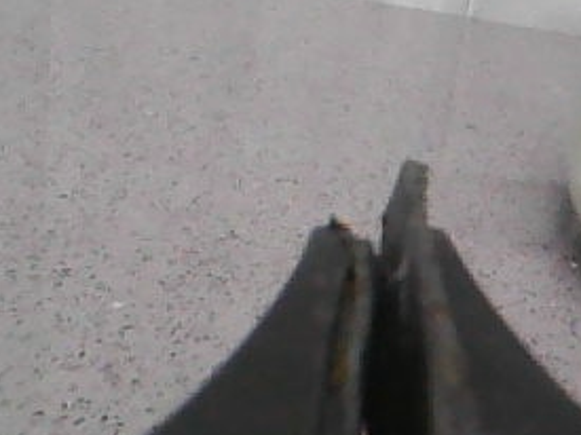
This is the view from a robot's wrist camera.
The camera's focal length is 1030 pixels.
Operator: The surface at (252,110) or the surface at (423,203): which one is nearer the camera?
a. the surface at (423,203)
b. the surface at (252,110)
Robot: a
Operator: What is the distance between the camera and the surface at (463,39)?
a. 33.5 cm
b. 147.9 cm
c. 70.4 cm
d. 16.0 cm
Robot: c
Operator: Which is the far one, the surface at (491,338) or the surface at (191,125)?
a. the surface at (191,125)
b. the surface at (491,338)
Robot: a
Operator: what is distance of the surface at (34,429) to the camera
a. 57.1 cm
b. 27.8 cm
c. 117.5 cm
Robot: b
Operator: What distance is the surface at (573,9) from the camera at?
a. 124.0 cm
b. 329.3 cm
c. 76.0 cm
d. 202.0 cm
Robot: c
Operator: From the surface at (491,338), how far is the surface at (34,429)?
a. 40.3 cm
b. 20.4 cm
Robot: b
